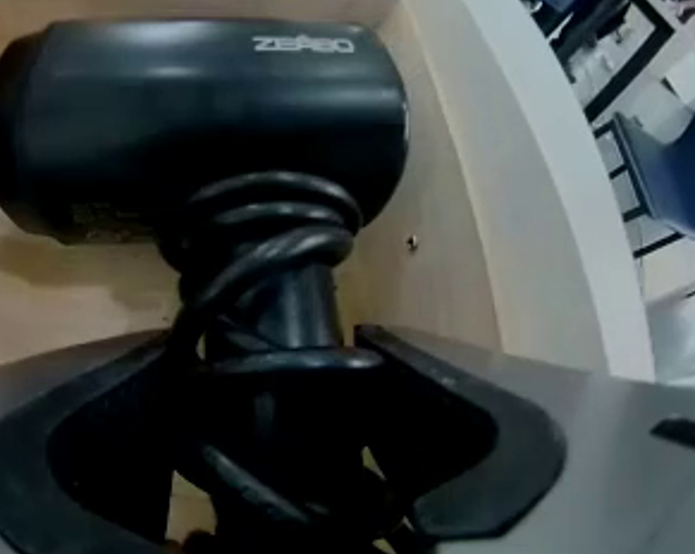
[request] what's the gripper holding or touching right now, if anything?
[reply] The black hair dryer's cord-wrapped handle is between the gripper's jaws.
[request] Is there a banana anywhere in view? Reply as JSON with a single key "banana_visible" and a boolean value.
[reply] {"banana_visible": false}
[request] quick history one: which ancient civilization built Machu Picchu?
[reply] The Inca civilization built Machu Picchu.
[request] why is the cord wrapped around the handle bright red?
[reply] It's black, not red.
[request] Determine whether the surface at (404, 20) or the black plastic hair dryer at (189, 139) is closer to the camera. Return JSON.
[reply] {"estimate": "black plastic hair dryer at (189, 139)"}
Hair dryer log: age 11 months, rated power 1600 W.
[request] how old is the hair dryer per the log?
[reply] 11 months
